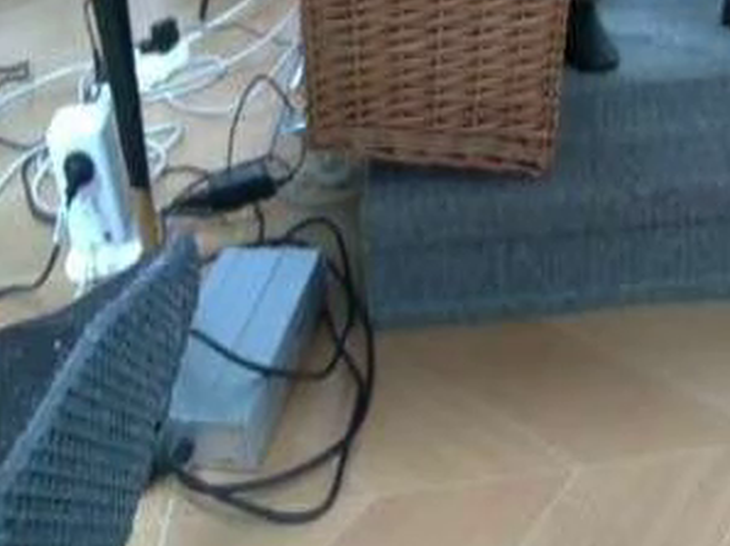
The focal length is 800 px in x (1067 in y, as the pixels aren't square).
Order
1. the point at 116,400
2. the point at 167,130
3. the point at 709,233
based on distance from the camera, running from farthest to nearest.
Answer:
the point at 167,130
the point at 709,233
the point at 116,400

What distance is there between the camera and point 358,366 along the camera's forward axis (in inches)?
35.22

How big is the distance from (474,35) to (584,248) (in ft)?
0.719

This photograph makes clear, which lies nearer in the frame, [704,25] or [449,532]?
[449,532]

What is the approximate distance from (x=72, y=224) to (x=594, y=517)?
736 millimetres

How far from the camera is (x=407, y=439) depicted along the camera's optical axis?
0.805m

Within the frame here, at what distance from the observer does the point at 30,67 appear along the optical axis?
176.0 cm

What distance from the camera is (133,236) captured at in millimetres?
1119

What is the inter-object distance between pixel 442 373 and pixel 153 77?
3.154 ft

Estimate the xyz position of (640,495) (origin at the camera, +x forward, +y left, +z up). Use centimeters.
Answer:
(70.9, -25.6, -15.4)

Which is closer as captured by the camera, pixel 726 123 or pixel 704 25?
pixel 726 123

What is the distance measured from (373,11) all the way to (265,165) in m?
0.459

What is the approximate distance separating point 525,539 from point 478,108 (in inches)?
14.51

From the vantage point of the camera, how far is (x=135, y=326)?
10.4 centimetres

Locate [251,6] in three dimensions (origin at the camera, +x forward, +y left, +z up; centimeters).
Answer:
(189.2, 26.2, 47.3)

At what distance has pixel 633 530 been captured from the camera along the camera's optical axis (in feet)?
2.247

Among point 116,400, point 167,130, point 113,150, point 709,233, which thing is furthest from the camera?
point 167,130

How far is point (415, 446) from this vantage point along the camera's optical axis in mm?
796

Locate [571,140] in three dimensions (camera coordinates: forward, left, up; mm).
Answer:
(957, -259, 124)

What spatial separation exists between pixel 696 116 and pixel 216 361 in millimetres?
631

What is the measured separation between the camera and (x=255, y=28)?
1773 mm

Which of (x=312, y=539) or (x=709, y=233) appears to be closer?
(x=312, y=539)

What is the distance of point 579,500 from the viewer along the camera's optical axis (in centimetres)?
71.7
